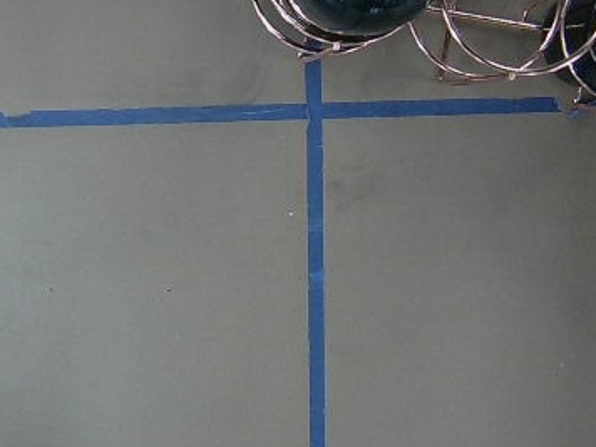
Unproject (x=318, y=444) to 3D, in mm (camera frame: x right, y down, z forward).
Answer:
(13, 142, 508)

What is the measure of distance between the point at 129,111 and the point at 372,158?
15.3 centimetres

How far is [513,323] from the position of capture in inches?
20.14

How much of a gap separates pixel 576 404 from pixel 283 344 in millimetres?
196

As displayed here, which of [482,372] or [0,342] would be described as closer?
[0,342]

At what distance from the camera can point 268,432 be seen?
503mm

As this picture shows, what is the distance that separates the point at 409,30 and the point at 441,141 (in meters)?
0.071

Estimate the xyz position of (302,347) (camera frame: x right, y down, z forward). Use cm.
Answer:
(0.2, 7.8, 49.7)

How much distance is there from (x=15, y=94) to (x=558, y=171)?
0.340m

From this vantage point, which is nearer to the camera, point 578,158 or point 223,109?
point 223,109

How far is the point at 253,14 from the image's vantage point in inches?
18.30

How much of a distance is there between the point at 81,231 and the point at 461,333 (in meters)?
0.249

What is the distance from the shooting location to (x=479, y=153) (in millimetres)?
493

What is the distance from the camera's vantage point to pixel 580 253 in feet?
1.674

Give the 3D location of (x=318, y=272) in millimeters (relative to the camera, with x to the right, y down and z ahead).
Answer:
(13, 30, 492)

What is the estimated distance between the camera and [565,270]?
0.511m

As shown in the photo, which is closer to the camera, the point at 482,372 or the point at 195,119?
the point at 195,119

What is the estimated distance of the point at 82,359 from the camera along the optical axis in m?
0.482

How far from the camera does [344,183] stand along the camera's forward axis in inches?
19.12

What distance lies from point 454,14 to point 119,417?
327mm

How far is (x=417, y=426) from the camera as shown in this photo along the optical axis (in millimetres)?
514
